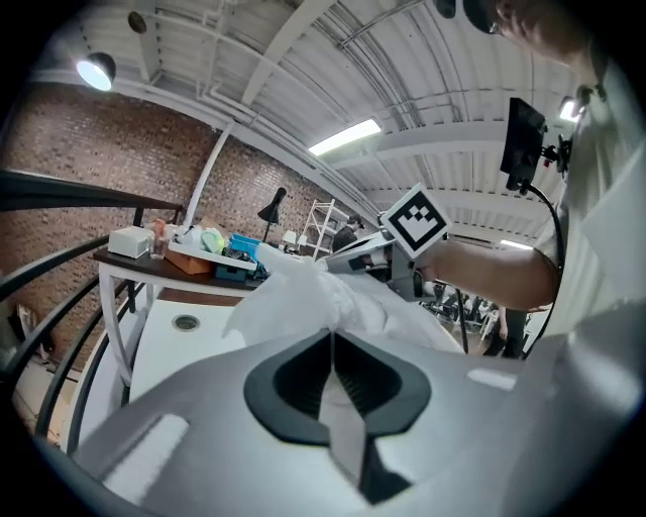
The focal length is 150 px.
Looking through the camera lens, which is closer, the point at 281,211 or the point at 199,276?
the point at 199,276

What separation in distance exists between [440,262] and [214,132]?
10.753 feet

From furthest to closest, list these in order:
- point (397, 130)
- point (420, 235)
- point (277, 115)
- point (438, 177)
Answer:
point (438, 177), point (277, 115), point (397, 130), point (420, 235)

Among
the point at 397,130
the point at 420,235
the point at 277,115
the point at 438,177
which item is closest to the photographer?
the point at 420,235

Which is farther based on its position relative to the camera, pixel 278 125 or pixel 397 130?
pixel 278 125

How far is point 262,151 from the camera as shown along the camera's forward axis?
7.829 ft

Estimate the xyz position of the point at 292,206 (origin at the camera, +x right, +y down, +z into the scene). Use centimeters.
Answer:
(-71.6, -100.3, 303.5)

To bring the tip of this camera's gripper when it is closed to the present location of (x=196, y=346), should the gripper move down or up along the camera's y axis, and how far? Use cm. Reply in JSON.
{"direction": "down", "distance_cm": 12.8}

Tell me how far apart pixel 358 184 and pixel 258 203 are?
2.60 meters

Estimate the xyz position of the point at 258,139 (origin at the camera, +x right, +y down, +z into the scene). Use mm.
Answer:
(-1225, -2078, 2239)

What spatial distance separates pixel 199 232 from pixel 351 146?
2.80m

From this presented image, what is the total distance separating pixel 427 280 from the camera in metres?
0.20

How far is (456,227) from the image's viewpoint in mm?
3574

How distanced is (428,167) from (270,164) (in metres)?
2.90

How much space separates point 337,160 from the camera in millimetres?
2628

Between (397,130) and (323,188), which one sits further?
(323,188)

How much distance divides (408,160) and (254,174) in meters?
2.75

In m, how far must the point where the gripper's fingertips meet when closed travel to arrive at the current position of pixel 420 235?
0.14

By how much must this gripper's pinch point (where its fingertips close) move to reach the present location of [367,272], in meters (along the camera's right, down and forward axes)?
(0.054, -0.027, 0.115)

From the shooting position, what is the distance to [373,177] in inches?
128.65

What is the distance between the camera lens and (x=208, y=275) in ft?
1.86

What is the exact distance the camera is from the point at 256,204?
8.453ft

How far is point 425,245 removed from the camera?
0.527ft

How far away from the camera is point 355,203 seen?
4.14 m

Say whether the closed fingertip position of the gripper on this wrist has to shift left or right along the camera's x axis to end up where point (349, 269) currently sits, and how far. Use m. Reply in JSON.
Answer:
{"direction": "right", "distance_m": 0.026}

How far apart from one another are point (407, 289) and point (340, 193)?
3.88 m

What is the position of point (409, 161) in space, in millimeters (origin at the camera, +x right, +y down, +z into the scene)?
(1467, -1677, 2283)
